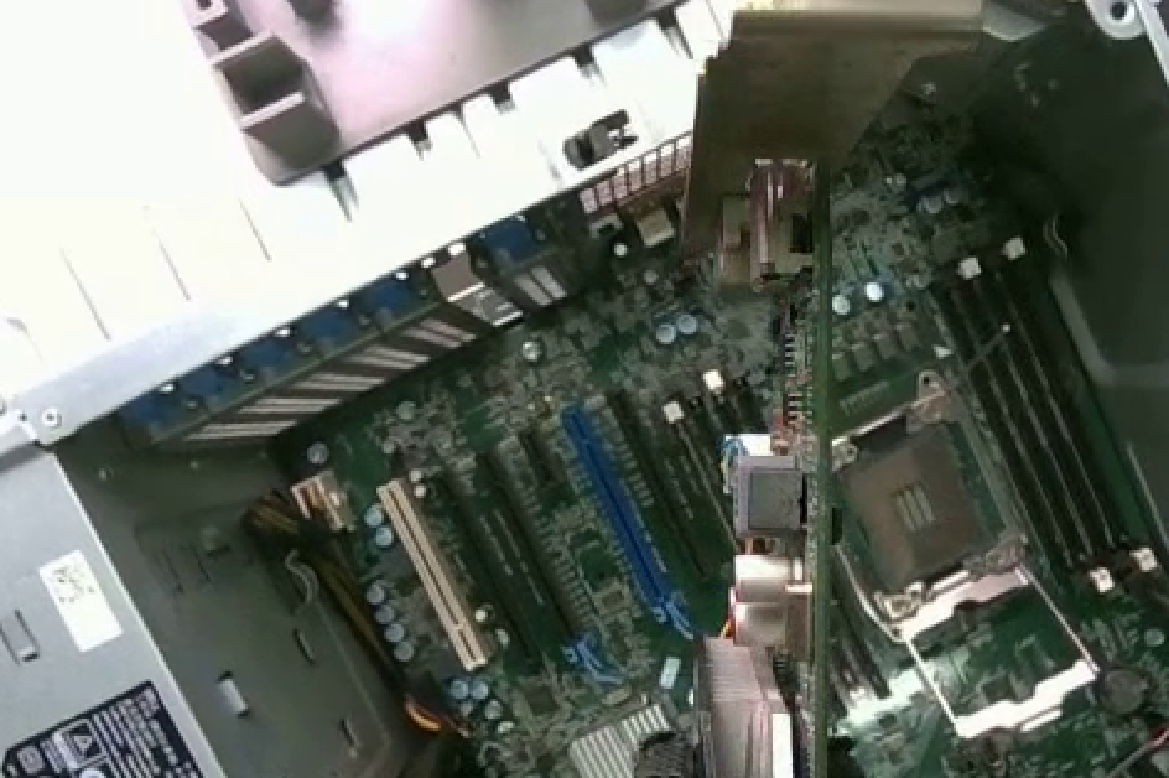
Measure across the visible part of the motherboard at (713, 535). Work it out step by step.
True size ≈ 31.9 cm
Opposite edges: (392, 657), (1088, 394)
Apparent size = √((1088 - 392)² + (657 - 394)²) = 744 px
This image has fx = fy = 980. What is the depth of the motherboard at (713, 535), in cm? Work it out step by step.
Depth = focal length · true size / apparent size = 980 · 31.9 / 744 = 42.0 cm
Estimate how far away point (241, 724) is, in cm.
29.9
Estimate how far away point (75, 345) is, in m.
0.426
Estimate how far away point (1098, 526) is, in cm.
42.4
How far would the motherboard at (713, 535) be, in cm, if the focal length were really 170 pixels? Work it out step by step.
Depth = focal length · true size / apparent size = 170 · 31.9 / 744 = 7.3 cm
